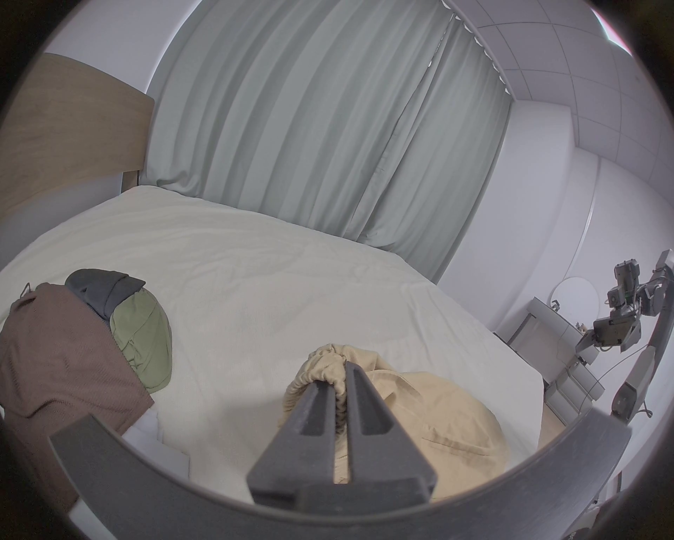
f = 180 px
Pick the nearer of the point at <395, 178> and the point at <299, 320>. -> point at <299, 320>
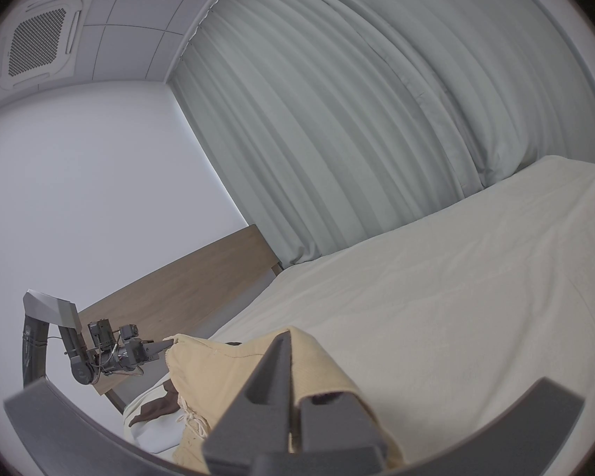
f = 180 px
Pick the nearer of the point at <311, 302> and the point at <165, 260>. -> point at <311, 302>
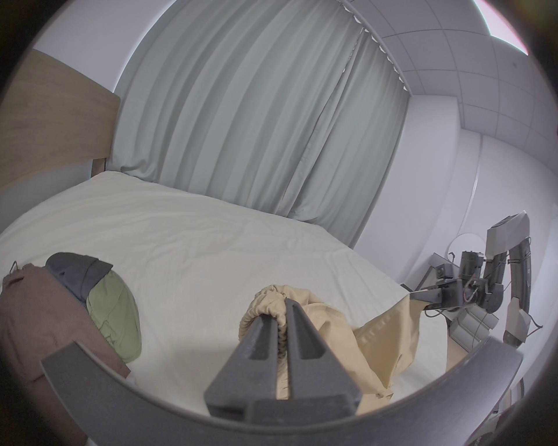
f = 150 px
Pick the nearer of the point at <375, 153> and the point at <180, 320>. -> point at <180, 320>
